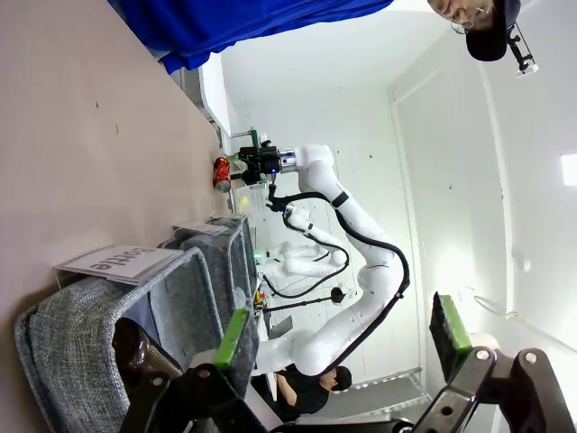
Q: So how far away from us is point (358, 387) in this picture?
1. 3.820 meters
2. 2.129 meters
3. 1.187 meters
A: 1.
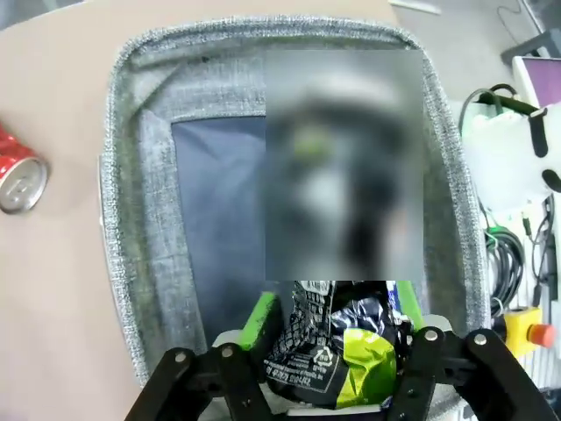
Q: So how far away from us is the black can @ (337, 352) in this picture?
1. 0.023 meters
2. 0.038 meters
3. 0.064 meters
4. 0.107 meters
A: 4.
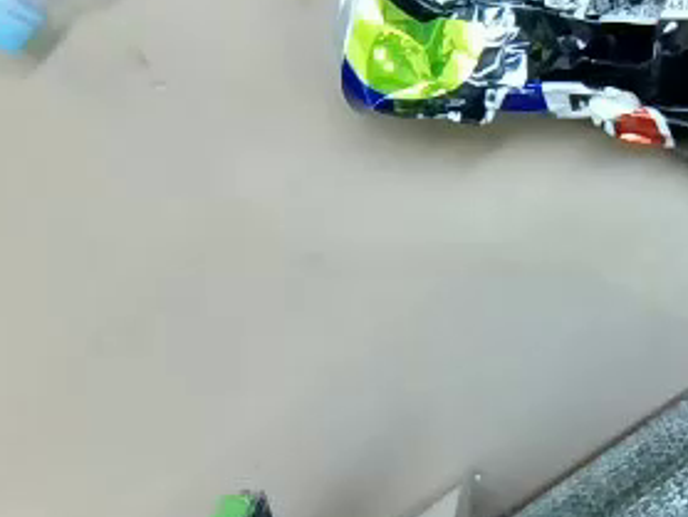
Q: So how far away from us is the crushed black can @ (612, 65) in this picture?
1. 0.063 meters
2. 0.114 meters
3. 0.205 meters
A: 3.
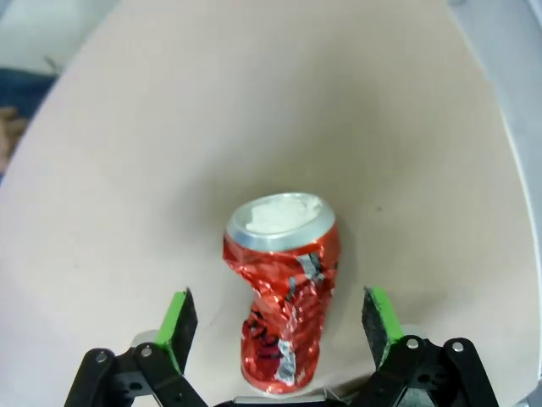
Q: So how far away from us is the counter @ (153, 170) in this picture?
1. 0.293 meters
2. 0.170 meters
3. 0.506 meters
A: 2.
